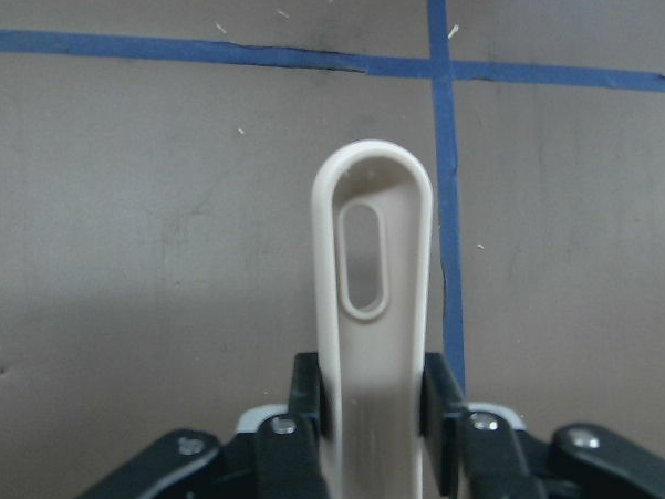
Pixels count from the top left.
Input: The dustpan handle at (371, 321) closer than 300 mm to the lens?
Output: yes
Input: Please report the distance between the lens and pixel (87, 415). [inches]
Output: 8.2 in
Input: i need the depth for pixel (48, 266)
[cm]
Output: 21.2 cm
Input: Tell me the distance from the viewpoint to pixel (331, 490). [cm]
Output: 15.1 cm
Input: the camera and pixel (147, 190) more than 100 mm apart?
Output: yes
